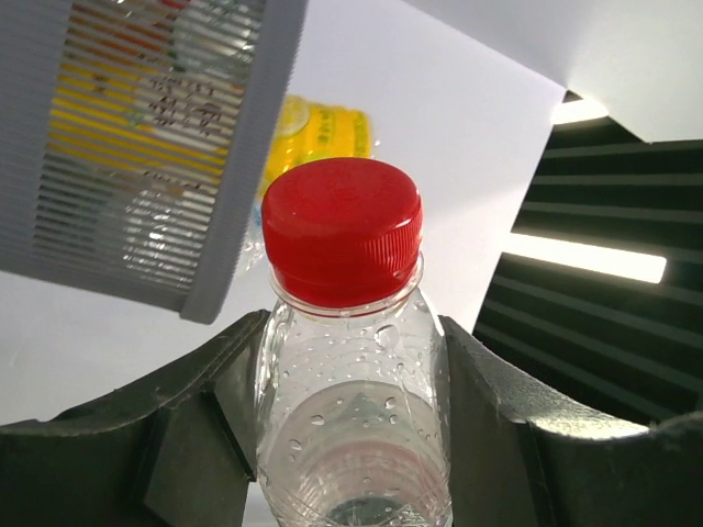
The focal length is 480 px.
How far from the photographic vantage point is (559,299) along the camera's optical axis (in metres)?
2.49

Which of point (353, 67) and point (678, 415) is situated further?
point (678, 415)

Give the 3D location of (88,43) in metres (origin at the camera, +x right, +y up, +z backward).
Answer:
(-0.123, 0.103, -0.228)

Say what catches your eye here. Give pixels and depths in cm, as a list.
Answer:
- red cap [342,231]: 9.9 cm

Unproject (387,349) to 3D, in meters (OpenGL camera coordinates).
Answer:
(0.009, -0.021, -0.114)

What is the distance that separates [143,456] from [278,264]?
0.05m

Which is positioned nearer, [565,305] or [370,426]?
[370,426]

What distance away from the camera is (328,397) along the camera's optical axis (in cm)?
11.5

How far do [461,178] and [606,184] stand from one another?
184.0 cm

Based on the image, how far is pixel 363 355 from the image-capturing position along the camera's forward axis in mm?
113

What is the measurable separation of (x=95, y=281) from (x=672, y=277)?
7.444 ft

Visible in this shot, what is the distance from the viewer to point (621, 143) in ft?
7.81

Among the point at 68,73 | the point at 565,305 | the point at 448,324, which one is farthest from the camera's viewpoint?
the point at 565,305

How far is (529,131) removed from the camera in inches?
38.25

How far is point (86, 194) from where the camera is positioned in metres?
0.25

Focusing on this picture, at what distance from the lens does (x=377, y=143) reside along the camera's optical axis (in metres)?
0.87

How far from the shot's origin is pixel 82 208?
24.9 cm

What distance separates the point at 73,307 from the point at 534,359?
93.22 inches
